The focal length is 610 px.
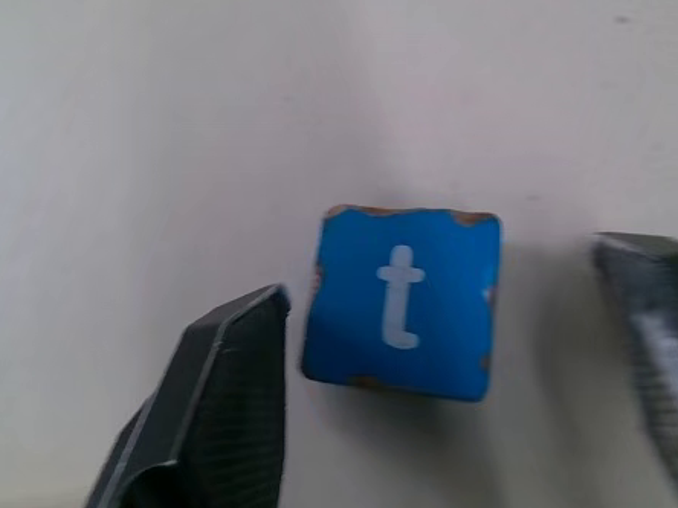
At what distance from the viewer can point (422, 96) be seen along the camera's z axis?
0.409 ft

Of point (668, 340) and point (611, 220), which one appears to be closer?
point (668, 340)

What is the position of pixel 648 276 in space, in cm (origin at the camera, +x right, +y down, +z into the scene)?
(4.2, 0.3, 7.9)

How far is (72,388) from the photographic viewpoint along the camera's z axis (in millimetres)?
117

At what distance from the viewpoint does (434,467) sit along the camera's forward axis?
10.0cm

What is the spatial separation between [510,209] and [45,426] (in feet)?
0.317

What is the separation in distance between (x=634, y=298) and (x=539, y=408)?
0.027m

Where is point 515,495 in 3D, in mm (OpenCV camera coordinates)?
(29, 40, 97)

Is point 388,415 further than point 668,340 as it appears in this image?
Yes

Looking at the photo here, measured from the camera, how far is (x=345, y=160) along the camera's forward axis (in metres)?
0.123

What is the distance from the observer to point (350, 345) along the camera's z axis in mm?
96

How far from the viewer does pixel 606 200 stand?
0.361 ft

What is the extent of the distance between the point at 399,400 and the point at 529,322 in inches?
1.06

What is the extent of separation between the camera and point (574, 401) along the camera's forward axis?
100 mm

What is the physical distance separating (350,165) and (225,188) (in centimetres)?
2.6

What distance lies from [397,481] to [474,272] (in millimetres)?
38

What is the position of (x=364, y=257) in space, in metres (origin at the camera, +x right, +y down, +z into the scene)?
(0.004, 0.001, 0.099)

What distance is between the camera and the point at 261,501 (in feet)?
0.257

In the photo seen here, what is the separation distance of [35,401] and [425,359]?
0.248 ft

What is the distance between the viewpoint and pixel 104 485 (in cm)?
6.5
